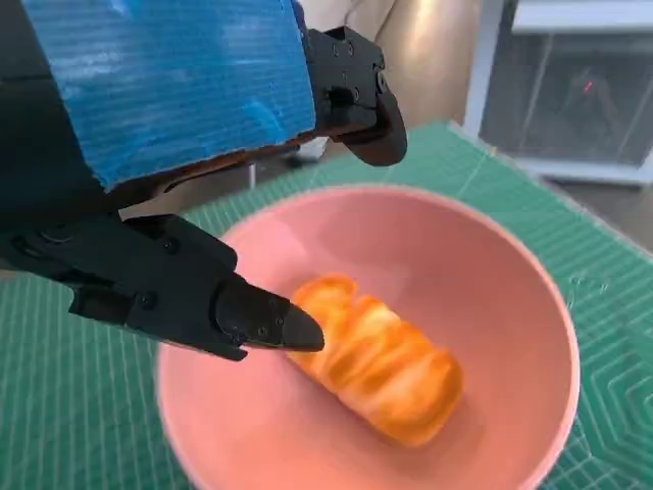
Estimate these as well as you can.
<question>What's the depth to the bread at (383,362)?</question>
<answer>21.4 centimetres</answer>
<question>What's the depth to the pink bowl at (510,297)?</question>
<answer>22.2 centimetres</answer>
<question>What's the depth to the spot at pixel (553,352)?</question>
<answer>18.7 centimetres</answer>
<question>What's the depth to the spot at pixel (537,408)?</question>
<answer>17.8 centimetres</answer>
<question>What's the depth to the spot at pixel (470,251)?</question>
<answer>24.2 centimetres</answer>
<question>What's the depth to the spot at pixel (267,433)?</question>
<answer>20.5 centimetres</answer>
